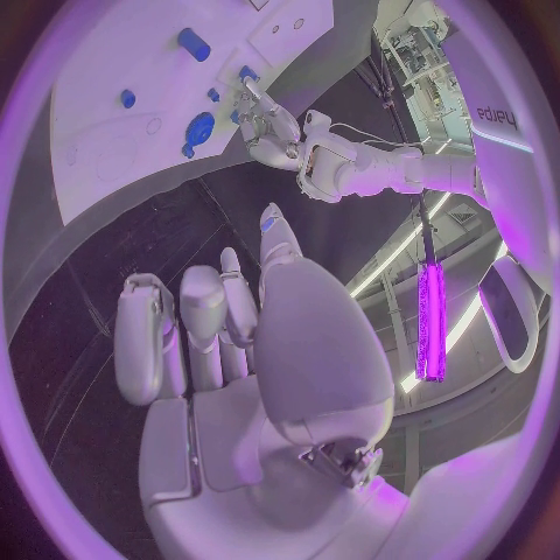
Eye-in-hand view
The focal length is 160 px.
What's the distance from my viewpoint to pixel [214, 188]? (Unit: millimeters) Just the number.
900

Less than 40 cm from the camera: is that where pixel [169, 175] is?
Yep

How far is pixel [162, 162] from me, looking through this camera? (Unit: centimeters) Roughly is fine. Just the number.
22

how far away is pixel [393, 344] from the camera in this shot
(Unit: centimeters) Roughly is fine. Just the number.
211

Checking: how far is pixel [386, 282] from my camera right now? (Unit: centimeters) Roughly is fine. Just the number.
228

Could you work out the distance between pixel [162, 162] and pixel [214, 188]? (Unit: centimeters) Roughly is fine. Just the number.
77

